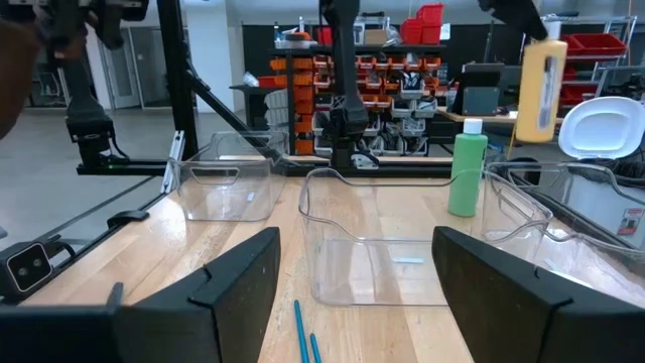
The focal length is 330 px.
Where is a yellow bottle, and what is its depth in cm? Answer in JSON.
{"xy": [545, 53], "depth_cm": 44.1}
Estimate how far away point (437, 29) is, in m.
2.11
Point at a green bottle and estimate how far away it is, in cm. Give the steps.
Location: (471, 141)
Edge pixels: (458, 215), (475, 119)
Span in pixels = √((475 - 458)² + (215 - 119)²) = 97 px
Actual span ≈ 16.2 cm
Depth = focal length · actual span / span in pixels = 330 · 16.2 / 97 = 55.1 cm
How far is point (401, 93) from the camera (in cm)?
222.4
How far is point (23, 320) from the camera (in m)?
0.04
